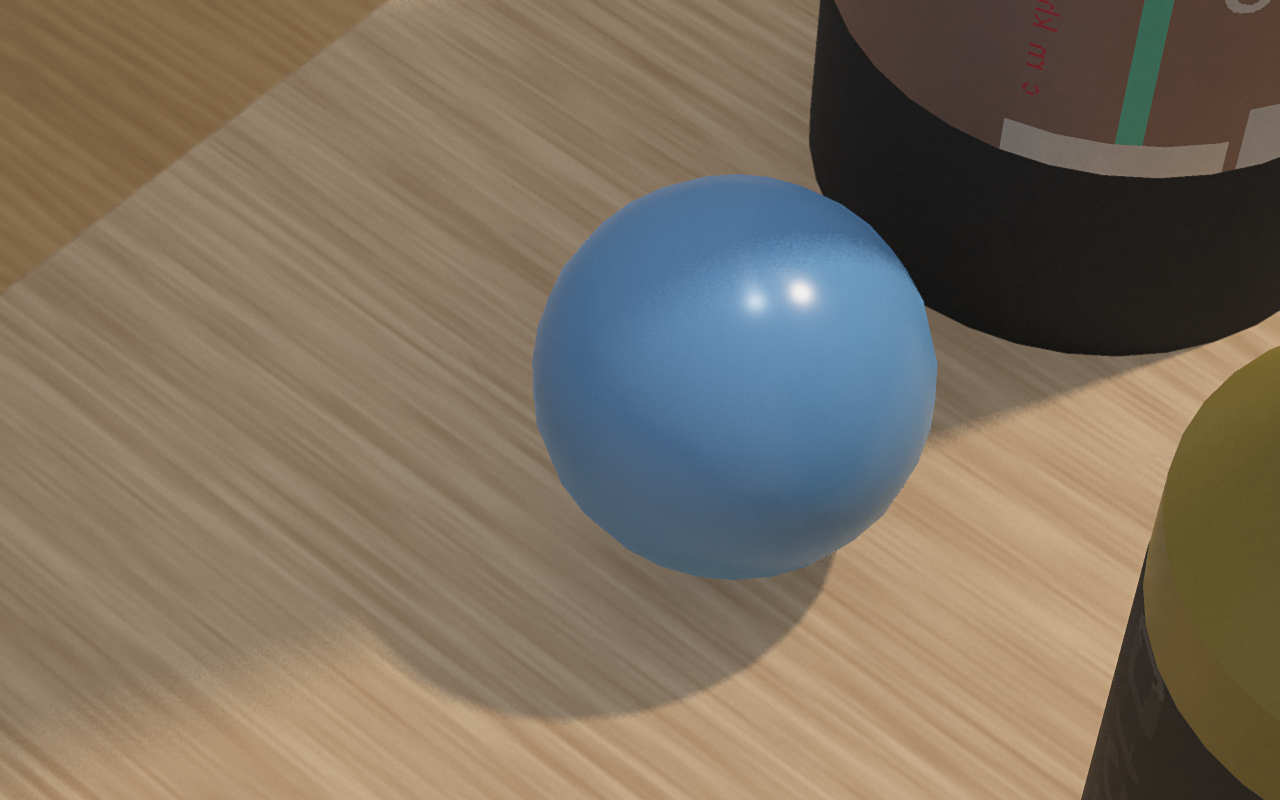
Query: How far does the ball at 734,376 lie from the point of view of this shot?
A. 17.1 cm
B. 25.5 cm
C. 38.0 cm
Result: C. 38.0 cm
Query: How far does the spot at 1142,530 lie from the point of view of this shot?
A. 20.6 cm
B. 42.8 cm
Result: B. 42.8 cm
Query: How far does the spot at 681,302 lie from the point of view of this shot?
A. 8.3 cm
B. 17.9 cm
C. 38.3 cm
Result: C. 38.3 cm
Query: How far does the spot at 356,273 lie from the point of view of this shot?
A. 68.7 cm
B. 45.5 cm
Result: B. 45.5 cm
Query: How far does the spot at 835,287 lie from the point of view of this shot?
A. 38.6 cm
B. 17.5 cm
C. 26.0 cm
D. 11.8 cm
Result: A. 38.6 cm
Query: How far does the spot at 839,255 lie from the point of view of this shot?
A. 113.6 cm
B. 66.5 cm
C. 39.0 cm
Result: C. 39.0 cm
